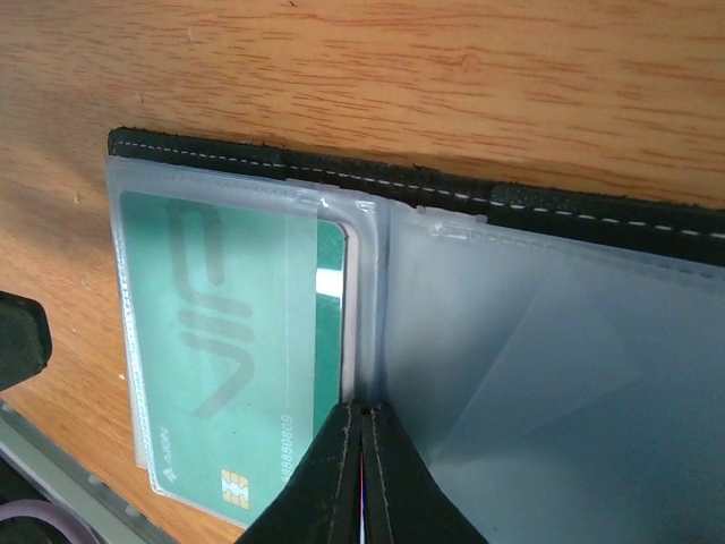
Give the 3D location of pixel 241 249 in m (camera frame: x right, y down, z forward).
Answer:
(-0.023, -0.004, 0.088)

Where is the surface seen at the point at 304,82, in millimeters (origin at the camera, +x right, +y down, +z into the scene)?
(-10, -35, 83)

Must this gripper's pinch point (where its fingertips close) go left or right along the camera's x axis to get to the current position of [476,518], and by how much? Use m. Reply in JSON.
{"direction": "right", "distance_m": 0.023}

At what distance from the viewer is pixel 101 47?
0.109 meters

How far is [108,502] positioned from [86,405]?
80mm

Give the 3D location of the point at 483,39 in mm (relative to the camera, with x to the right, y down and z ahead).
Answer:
(18, -34, 66)

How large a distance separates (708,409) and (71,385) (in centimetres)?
20.1

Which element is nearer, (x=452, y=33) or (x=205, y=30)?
(x=452, y=33)

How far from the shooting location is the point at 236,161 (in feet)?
0.304

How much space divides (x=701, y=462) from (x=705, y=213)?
3.6 centimetres

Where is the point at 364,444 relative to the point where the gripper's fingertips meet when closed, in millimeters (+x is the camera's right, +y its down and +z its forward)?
(0, -3, -18)

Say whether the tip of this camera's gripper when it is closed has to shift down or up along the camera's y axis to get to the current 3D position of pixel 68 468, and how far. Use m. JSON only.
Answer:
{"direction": "down", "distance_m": 0.071}

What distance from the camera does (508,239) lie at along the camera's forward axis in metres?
0.068

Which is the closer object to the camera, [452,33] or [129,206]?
[452,33]

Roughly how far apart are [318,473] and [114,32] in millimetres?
109

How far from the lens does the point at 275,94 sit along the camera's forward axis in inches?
3.43

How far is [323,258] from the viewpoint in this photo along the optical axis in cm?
8.2

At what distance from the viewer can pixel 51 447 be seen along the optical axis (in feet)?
0.779

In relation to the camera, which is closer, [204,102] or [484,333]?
[484,333]

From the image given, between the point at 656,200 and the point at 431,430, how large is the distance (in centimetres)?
5.6

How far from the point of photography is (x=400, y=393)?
0.087 meters

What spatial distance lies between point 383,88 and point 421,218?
0.023 m

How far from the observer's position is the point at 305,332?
88 mm

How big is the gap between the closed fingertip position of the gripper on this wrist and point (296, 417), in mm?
14

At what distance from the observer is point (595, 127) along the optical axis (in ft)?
0.203
